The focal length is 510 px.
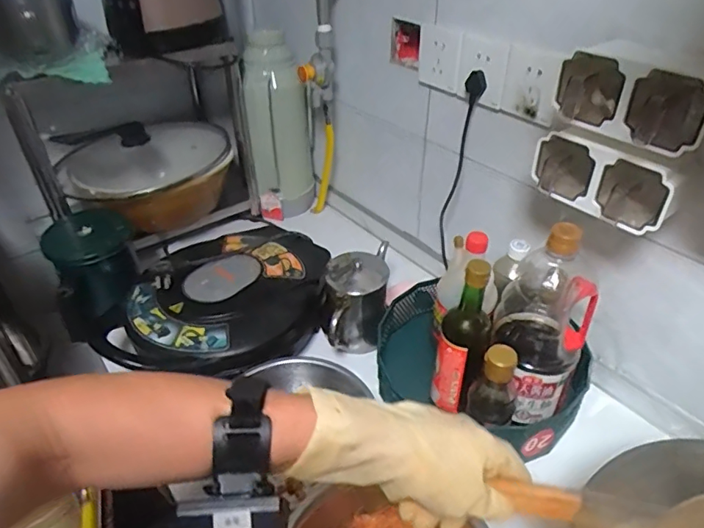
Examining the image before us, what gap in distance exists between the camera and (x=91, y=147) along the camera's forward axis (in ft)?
3.38

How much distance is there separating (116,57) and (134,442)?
3.010ft

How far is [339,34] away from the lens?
3.540 feet

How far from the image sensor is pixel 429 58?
84.4 cm

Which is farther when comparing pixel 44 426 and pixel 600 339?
pixel 600 339

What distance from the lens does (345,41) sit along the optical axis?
42.89 inches

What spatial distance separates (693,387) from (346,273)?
524 millimetres

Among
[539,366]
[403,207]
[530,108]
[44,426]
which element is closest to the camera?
[44,426]

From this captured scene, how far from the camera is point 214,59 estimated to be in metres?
1.00

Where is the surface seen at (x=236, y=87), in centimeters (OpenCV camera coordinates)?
(-25.5, -39.2, 114.1)

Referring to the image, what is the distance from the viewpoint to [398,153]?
119.4cm

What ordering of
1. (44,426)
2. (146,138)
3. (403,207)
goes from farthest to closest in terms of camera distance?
(403,207), (146,138), (44,426)

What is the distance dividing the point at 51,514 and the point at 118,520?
42.1 cm

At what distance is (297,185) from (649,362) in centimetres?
79.9

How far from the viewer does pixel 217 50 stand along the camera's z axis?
3.182ft

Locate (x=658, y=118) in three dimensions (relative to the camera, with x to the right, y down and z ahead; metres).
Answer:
(0.302, -0.143, 0.506)

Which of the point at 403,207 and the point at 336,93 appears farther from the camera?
the point at 403,207

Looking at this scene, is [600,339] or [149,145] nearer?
[600,339]

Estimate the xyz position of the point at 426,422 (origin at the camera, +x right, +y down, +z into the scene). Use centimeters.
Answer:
(5.2, 11.0, 35.8)

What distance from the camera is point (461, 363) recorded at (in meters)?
0.65

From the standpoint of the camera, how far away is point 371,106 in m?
1.11

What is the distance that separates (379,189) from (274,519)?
98.5 centimetres

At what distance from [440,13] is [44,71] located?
643 mm
